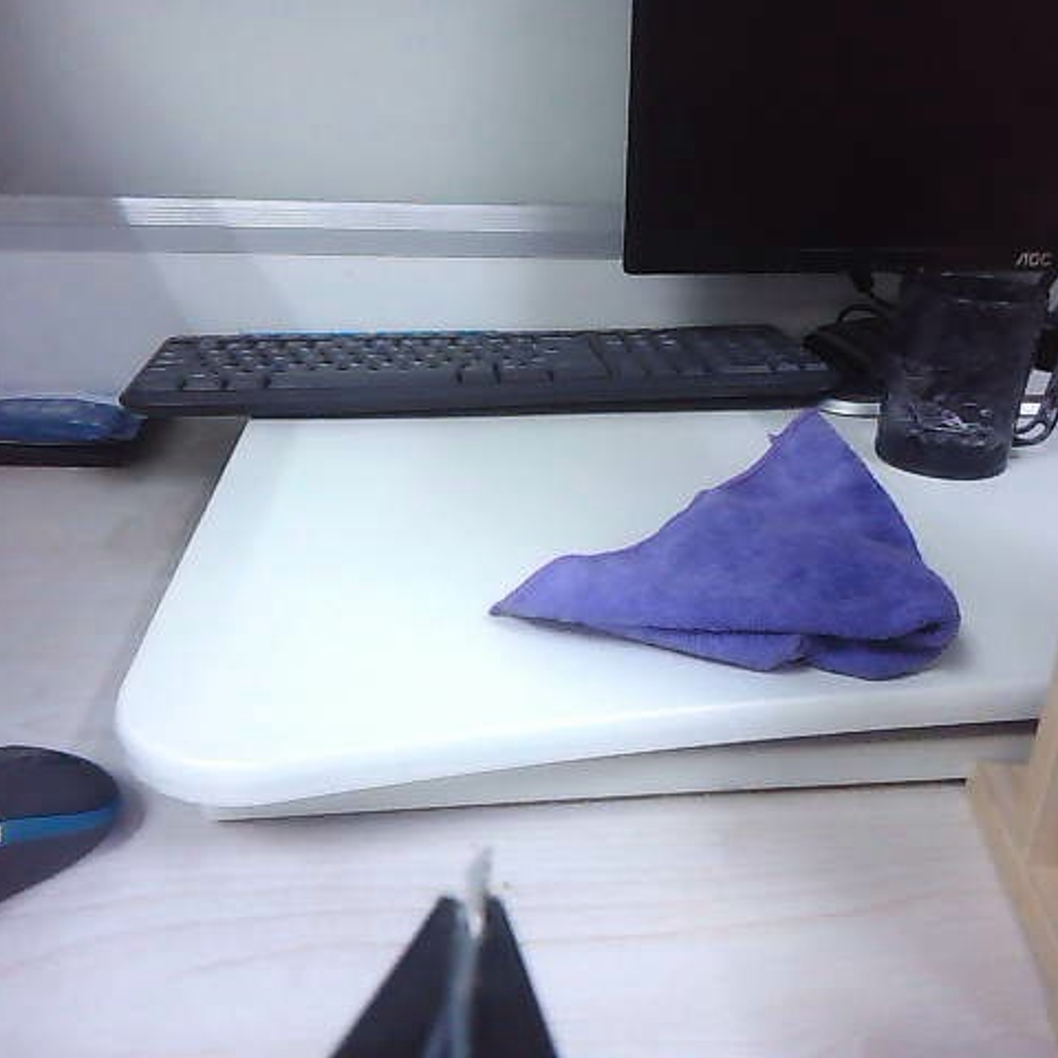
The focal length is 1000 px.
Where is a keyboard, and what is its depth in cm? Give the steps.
Pixel: (477, 366)
Edge pixels: (130, 380), (831, 366)
Apparent size = √((831 - 130)² + (380 - 366)²) = 701 px
Physical size ≈ 43.4 cm
Depth = focal length × physical size / apparent size = 1000 × 43.4 / 701 = 61.9 cm
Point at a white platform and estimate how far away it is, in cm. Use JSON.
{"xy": [355, 638], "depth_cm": 38.1}
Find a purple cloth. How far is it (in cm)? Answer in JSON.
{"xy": [763, 563], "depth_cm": 38.3}
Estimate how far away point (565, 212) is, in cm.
72.7
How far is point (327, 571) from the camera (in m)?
0.427
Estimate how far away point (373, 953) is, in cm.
31.5
